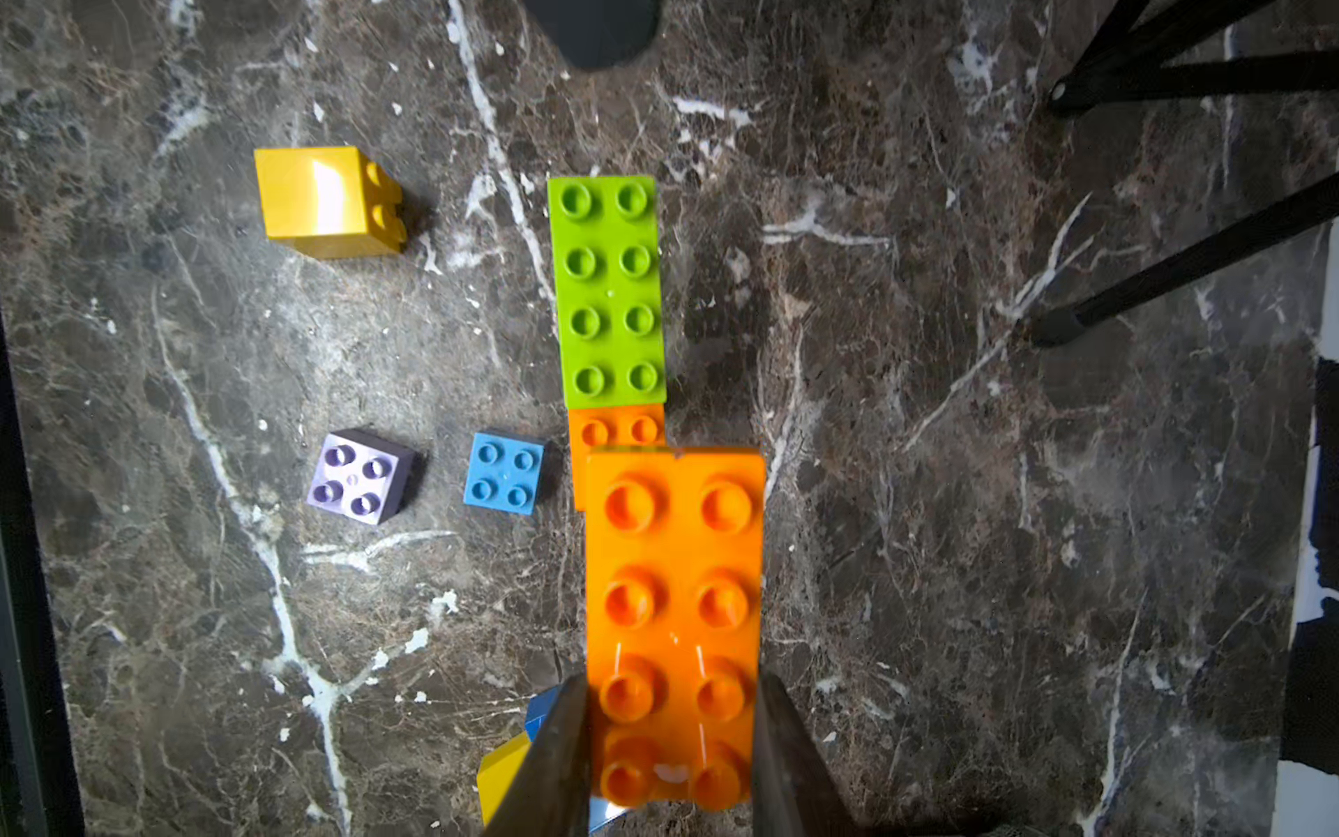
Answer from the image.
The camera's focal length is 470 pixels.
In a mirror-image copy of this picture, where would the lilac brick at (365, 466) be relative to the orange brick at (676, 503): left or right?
right
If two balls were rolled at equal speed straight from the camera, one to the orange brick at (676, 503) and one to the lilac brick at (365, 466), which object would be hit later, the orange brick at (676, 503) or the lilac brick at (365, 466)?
the lilac brick
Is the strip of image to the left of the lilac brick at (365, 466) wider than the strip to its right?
no
